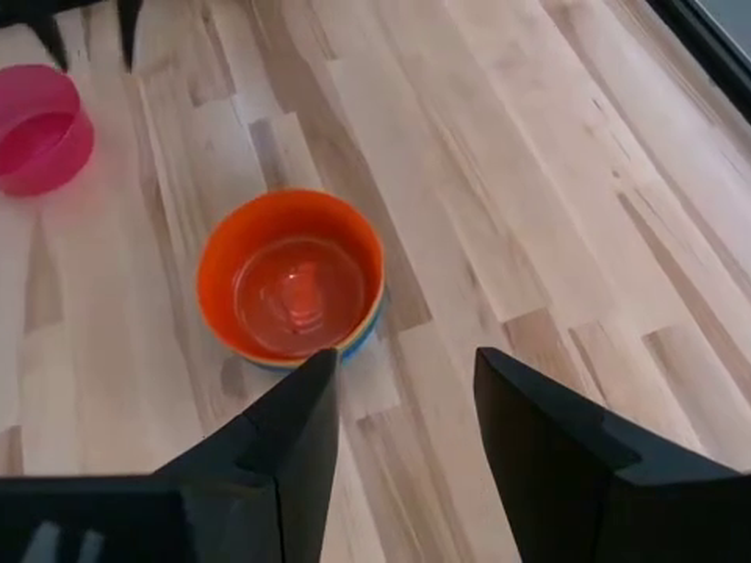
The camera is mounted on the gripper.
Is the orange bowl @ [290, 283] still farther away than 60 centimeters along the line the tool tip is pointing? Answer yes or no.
No.
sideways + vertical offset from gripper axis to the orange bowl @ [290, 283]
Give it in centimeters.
Move 6.4 centimeters to the left and 7.2 centimeters down.
